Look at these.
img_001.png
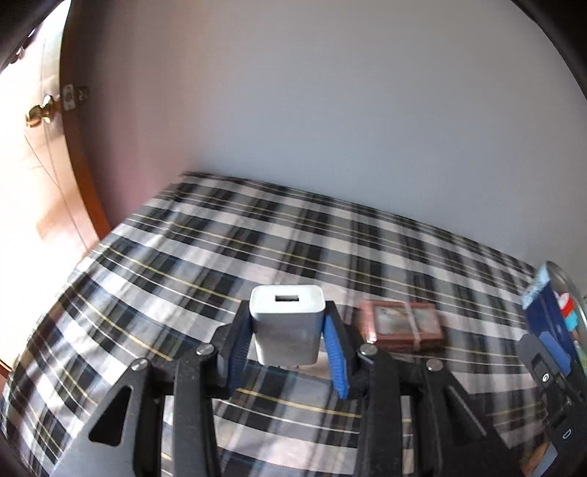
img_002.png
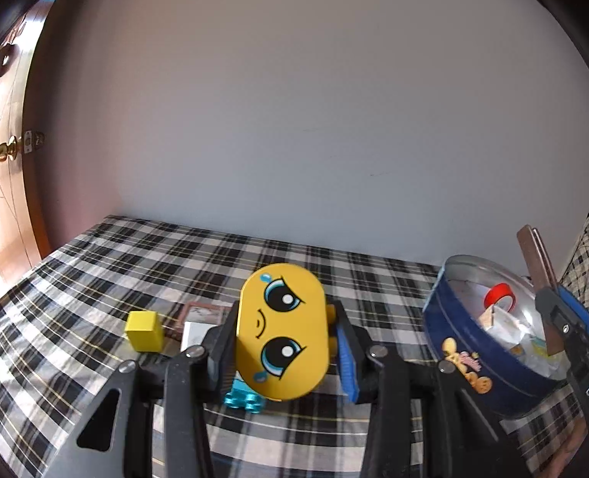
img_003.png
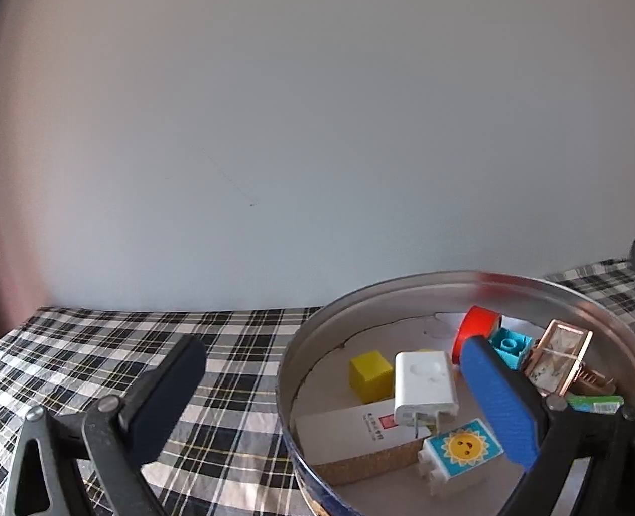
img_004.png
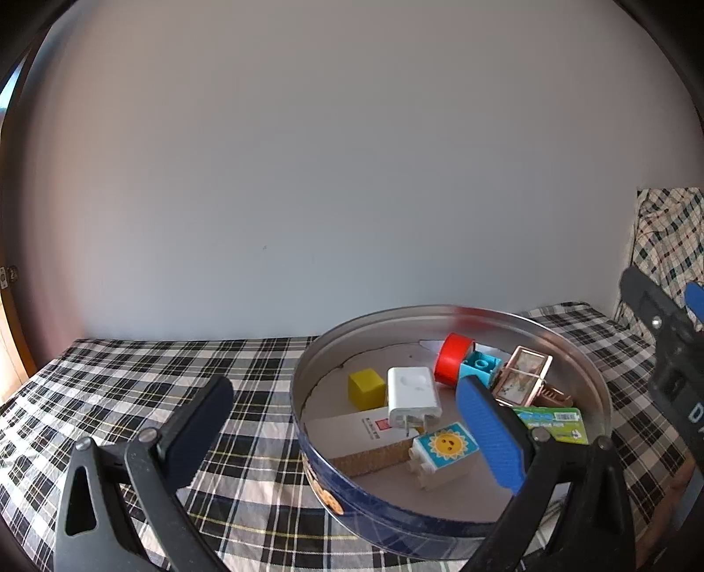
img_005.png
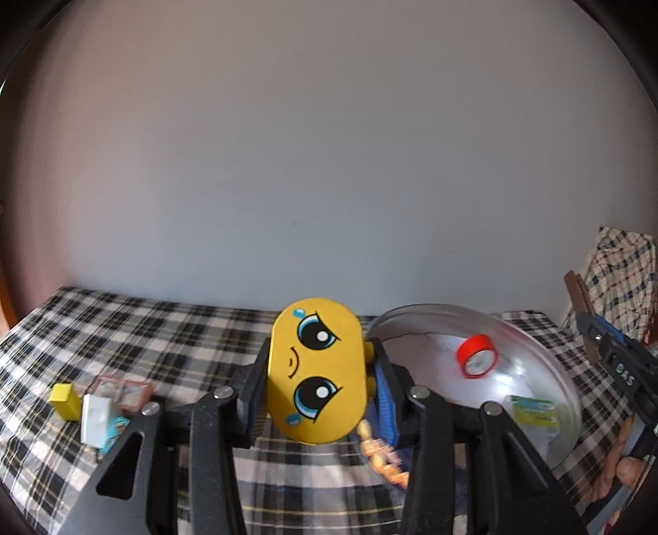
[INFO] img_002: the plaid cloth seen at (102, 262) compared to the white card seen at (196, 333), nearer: The white card
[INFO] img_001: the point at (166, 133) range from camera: 333 mm
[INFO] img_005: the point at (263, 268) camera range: 366 mm
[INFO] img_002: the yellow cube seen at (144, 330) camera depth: 155 mm
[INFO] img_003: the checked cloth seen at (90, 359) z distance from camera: 296 mm
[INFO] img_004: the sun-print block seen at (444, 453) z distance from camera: 145 mm
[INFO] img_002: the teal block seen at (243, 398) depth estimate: 131 mm
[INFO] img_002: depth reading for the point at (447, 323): 198 mm
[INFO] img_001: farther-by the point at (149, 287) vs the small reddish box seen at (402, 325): 25 mm
